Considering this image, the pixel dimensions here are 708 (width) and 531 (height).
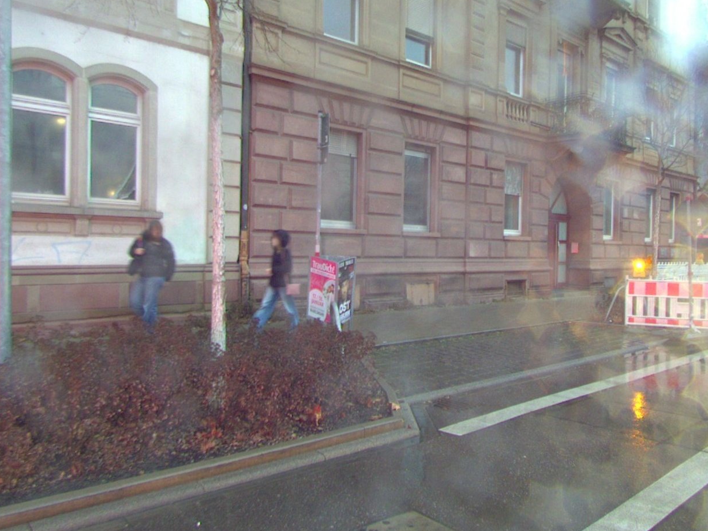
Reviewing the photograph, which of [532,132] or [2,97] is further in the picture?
[532,132]

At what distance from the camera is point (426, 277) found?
13.0 meters

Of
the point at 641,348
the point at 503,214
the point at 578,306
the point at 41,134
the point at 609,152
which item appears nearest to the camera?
the point at 41,134

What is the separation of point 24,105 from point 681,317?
471 inches

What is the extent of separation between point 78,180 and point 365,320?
527cm

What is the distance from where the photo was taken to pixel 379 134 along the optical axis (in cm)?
1194

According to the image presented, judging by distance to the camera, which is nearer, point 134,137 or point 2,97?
point 2,97

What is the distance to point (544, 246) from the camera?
15997mm

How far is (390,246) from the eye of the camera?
12.3 m

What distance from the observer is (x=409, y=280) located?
41.7 ft

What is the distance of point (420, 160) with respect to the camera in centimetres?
1324

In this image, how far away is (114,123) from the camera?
29.0ft

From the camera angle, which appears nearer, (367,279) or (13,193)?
(13,193)

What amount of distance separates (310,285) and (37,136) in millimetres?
4417

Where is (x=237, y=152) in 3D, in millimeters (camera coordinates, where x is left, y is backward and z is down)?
(2020, -9870, -1877)

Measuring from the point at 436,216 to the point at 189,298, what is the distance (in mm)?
6233

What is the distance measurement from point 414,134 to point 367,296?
3658mm

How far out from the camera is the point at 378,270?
471 inches

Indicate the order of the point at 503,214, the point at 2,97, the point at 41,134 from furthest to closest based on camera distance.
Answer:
the point at 503,214, the point at 41,134, the point at 2,97

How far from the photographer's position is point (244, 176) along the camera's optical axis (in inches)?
392

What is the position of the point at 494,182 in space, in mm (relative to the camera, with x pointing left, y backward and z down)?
(-3523, -14390, -2025)

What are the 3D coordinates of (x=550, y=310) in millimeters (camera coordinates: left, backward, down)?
(-4408, -12924, 967)

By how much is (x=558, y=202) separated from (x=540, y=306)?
557 centimetres
